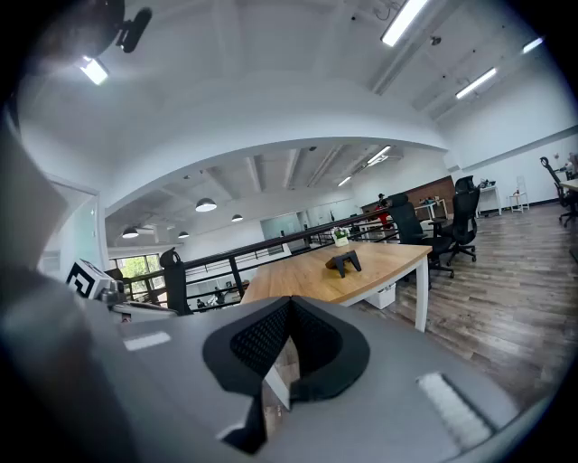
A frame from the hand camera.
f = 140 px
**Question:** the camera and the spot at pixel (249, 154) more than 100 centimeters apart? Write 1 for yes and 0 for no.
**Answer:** 1

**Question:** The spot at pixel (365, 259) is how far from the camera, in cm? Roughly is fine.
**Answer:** 71 centimeters

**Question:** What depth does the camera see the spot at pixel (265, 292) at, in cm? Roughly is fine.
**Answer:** 64 centimeters

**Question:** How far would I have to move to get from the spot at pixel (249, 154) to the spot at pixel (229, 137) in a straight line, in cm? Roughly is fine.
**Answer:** 34 centimeters

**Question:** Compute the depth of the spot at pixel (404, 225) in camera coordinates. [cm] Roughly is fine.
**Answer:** 141 centimeters

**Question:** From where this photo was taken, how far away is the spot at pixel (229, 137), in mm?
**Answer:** 1426 millimeters

